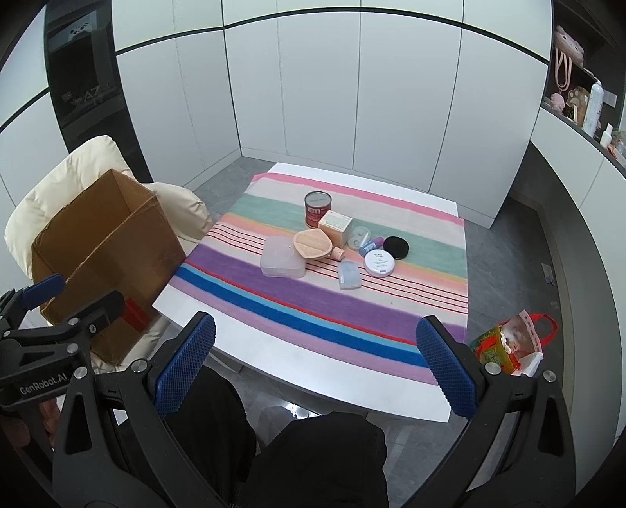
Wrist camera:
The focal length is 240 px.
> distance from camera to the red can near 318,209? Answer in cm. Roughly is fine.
approx. 47 cm
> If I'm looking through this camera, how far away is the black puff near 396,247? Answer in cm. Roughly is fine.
approx. 46 cm
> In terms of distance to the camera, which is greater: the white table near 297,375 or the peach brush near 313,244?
the peach brush
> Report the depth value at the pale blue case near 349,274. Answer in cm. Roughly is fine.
approx. 41 cm
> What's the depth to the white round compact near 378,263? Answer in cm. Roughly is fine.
approx. 43 cm
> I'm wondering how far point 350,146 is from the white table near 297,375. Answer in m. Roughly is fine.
approx. 1.26 m
